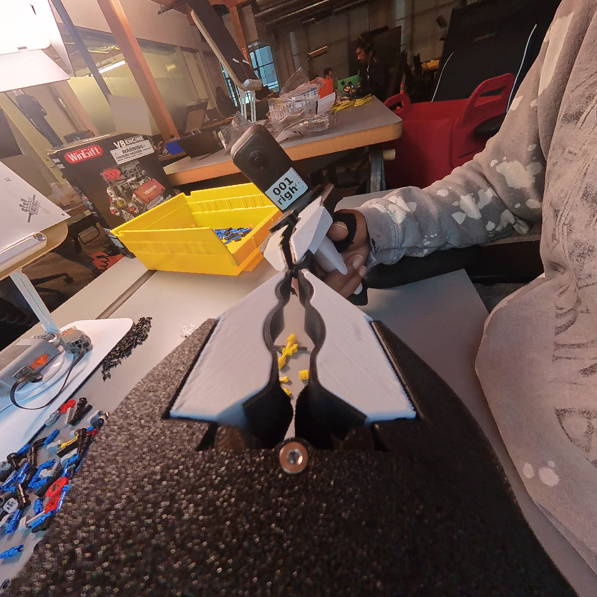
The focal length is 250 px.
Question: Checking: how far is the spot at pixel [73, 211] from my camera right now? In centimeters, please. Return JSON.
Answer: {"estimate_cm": 156.0}

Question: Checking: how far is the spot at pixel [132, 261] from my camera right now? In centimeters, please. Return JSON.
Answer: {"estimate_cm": 63.5}

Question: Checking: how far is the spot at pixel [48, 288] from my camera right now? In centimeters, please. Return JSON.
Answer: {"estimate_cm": 228.1}

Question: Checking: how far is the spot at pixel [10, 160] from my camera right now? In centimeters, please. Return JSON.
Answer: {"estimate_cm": 138.5}

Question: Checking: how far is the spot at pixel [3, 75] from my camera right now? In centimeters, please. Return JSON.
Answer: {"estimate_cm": 46.8}

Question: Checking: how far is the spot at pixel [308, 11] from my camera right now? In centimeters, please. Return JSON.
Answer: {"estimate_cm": 488.4}

